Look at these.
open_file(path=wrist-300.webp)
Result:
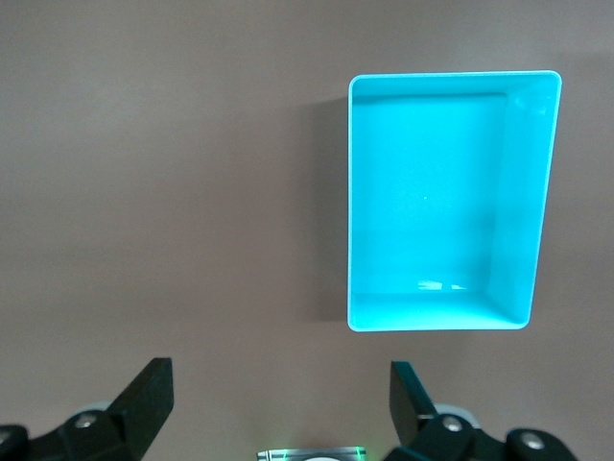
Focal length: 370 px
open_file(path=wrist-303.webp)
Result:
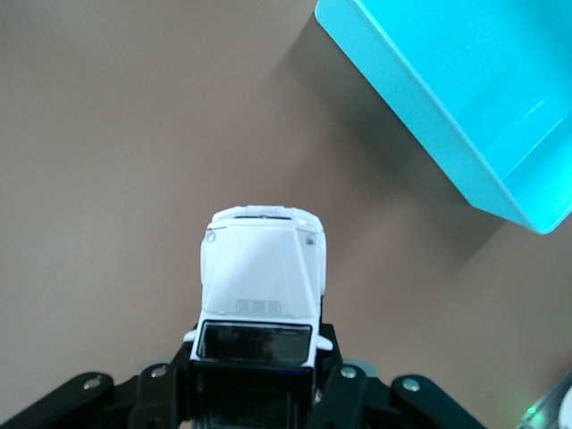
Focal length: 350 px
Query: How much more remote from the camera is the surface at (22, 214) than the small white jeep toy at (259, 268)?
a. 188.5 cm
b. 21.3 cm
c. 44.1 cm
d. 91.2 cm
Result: b
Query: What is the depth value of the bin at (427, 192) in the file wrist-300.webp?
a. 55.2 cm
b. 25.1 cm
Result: a
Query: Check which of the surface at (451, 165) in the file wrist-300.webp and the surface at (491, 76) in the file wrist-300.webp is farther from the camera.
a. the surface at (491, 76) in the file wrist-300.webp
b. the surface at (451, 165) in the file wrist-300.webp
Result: b
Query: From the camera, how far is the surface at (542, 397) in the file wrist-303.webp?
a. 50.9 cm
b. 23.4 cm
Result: a
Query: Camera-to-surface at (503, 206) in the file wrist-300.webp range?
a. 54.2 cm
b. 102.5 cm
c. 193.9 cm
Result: a
